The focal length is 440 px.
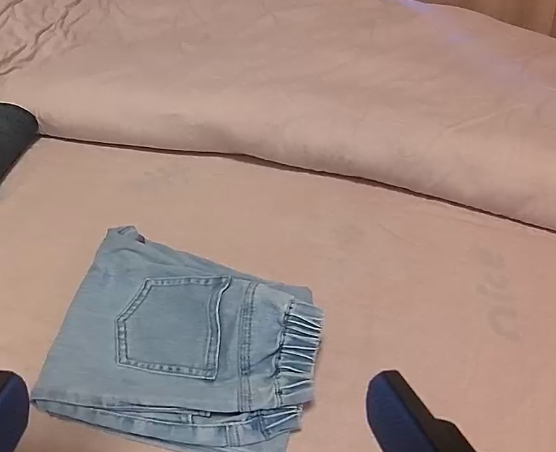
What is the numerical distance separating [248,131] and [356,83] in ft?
0.66

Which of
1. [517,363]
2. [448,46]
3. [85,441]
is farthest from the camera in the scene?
[448,46]

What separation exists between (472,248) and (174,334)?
364 mm

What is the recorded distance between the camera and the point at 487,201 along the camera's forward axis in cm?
53.0

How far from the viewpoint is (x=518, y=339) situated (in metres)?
0.41

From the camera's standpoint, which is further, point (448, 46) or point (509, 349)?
point (448, 46)

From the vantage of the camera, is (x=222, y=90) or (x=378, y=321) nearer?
(x=378, y=321)

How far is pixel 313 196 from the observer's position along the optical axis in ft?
1.82

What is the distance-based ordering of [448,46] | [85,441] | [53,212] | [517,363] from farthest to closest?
[448,46] > [53,212] > [517,363] > [85,441]

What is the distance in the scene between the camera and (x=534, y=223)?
53.0 centimetres

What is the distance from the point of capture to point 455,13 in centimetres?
94.5

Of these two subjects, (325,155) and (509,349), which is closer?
(509,349)

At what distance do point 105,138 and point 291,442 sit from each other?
19.92 inches

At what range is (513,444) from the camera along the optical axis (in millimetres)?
318

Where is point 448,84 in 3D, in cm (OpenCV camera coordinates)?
(29.2, -23.7, 67.2)

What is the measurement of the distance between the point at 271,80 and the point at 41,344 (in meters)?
0.48

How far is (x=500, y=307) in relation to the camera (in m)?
0.44

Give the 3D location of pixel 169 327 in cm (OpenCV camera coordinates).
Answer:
(-9.3, 8.7, 36.2)

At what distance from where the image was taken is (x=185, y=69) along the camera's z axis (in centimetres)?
66.0

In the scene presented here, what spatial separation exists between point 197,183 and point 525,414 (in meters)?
0.47

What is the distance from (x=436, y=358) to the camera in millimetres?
390

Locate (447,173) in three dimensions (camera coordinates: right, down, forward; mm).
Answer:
(219, -68, 531)

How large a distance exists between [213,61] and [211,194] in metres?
0.28
